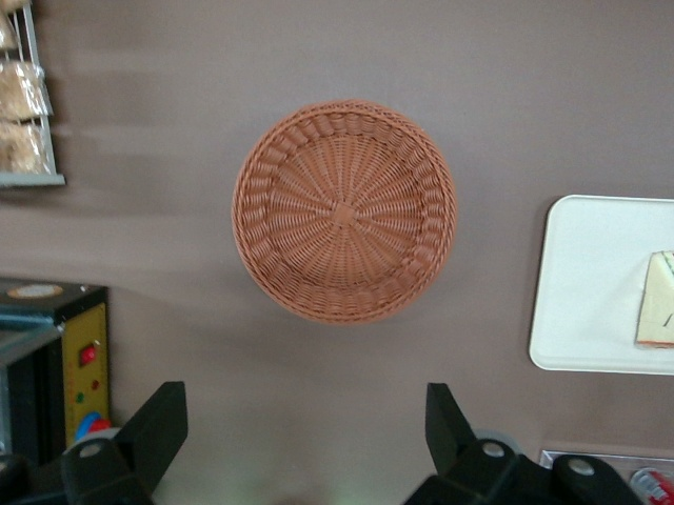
In this picture, how far from the camera is the tray @ [590, 285]?
(a) 29 centimetres
(b) 60 centimetres
(b)
In this picture, how far from the camera is the point at [573, 32]?
(a) 54 centimetres
(b) 78 centimetres
(c) 163 centimetres
(d) 113 centimetres
(a)
In this picture, how far from the camera is the point at [50, 391]?
(a) 212 centimetres
(b) 432 centimetres
(c) 51 centimetres
(d) 104 centimetres
(c)
In this picture, how far from the camera is the point at [654, 471]?
(a) 66 centimetres
(b) 101 centimetres
(a)
In this picture, how far from the camera is the point at [41, 201]?
(a) 59 centimetres
(b) 27 centimetres
(c) 127 centimetres
(a)
In this picture, how far from the camera is the point at [56, 365]?
(a) 51 centimetres
(b) 113 centimetres
(a)
